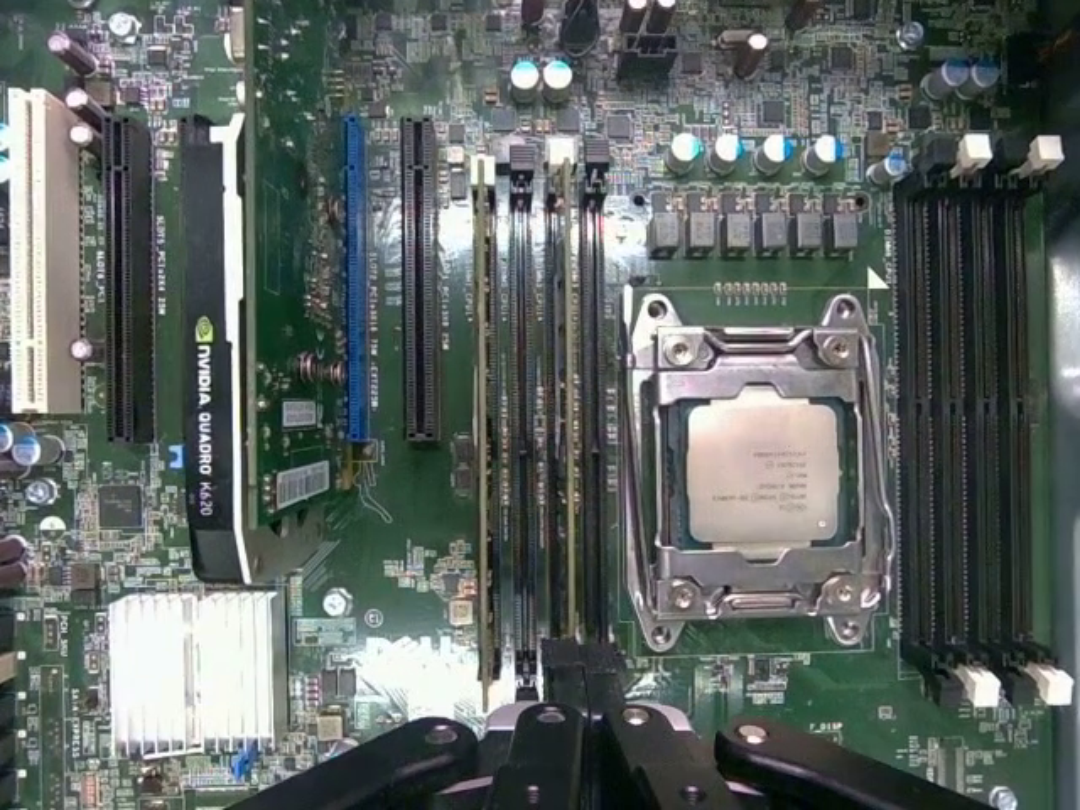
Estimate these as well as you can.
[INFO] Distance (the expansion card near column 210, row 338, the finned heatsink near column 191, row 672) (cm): 10.8
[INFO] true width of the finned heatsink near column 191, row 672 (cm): 4.3
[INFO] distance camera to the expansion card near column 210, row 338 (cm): 12.2
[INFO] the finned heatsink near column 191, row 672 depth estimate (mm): 180
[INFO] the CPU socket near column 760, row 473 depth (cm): 18.8
